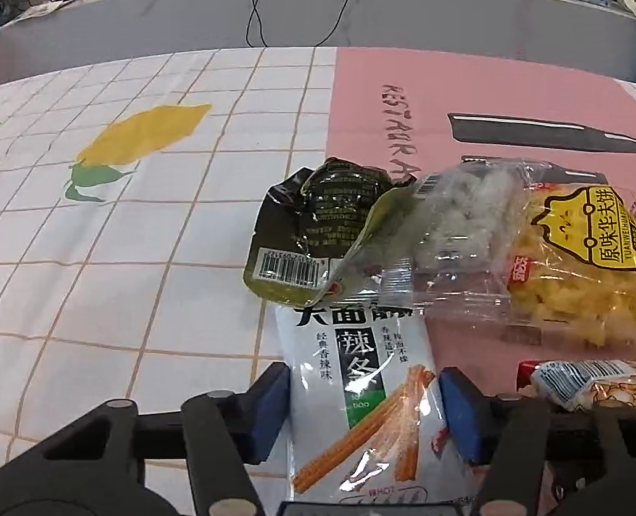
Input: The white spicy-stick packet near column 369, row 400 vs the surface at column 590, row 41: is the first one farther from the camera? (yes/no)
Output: No.
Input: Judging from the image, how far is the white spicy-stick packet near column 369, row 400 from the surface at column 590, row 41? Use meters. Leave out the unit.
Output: 1.537
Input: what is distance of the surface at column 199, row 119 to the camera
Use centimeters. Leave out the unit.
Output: 31.3
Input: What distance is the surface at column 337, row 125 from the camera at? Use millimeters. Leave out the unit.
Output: 298
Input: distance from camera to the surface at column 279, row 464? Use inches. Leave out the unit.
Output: 5.7
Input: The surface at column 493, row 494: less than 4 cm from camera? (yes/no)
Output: No.
